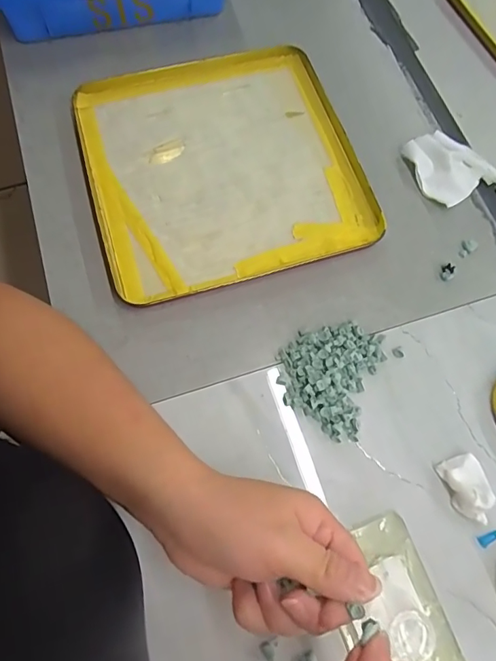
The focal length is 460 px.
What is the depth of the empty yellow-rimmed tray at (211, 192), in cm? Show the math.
Edges: (91, 200), (346, 135)
Actual span ~ 24.4 cm
Span in pixels = sqrt((346 - 91)**2 + (200 - 135)**2) = 263 px
Depth = focal length * actual span / span in pixels = 460 * 24.4 / 263 = 42.7 cm
